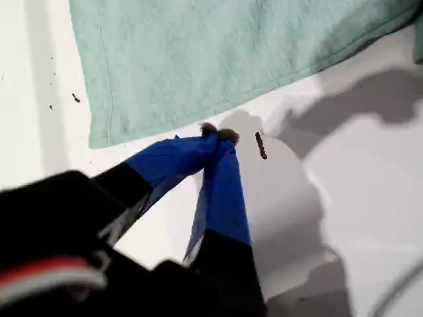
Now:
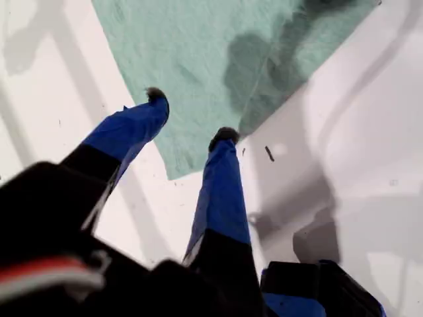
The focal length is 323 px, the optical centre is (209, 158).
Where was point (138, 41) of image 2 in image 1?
out of view
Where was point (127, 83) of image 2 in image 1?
[75, 33]
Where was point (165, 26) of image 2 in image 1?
out of view
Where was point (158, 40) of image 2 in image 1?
out of view
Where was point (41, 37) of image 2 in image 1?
out of view
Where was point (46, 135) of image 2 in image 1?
out of view
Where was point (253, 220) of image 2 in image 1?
hidden
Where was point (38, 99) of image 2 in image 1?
out of view
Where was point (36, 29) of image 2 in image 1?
out of view
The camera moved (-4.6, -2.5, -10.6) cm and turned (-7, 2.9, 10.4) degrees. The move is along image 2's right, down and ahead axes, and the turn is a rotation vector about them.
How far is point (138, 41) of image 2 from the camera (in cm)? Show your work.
In image 1: out of view, so can't triangulate
Depth ≈ 31.4 cm
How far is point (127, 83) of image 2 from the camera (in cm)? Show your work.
In image 1: (75, 33)
Lens distortion: small
Without the rotation = (75, 33) rotated by (7, -2.9, -10.4) degrees = (22, 12)
Disparity in x = 22 - 127 = -105 px
Pixels from centre = 22 - 209 = -187 px
Depth = (focal length * move right - pixels from centre * move ahead) / disparity = (323 * (-4.6) - (-187) * (-10.6)) / (-105) = (-1485.8 - 1982.2) / (-105) = -3468 / (-105) = 33.0 cm
